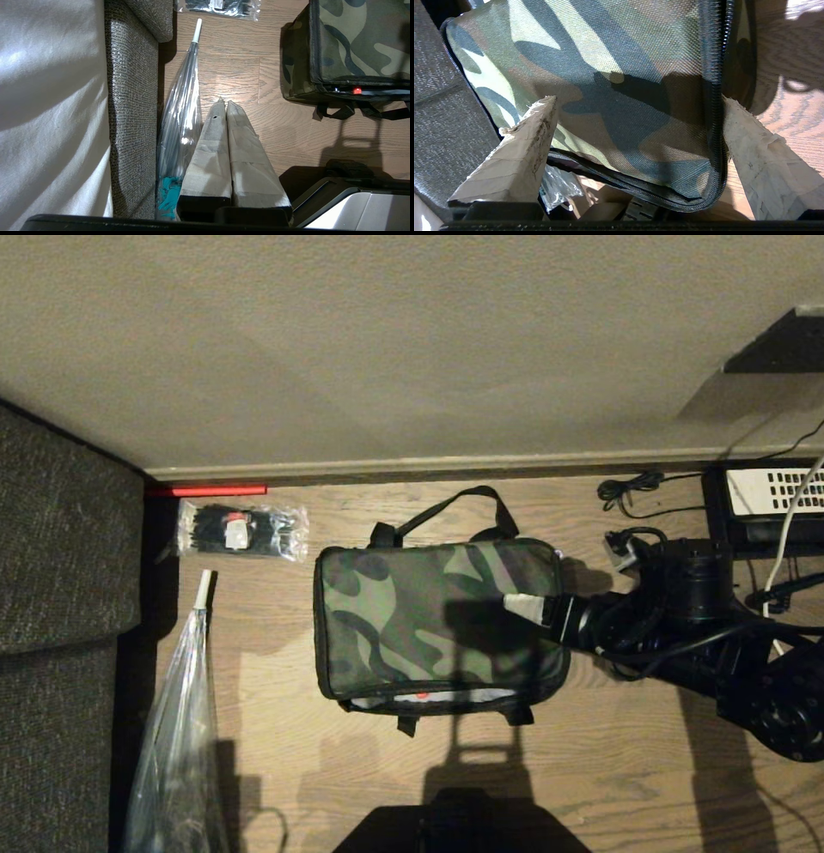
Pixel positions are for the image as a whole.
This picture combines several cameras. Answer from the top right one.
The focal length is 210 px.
[request] Tell me the distance from the viewpoint to the point at column 444, row 55.
[reply] approx. 0.473 m
[request] Give me the difference in range between the point at column 802, row 141 and the point at column 622, row 89, the first being farther.
[reply] approx. 0.121 m
[request] How far are the point at column 622, row 89 and the point at column 444, row 55 from each other?
[reply] approx. 0.548 m
[request] Which of these is closer to the viewer: the point at column 561, row 37 or the point at column 631, row 20?
[reply] the point at column 631, row 20
